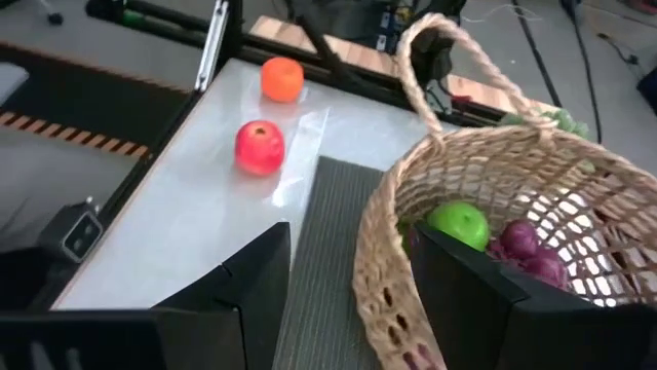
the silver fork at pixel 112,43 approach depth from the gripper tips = Not in this picture.
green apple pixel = 458,223
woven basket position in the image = 482,175
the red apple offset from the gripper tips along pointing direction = 34 cm.
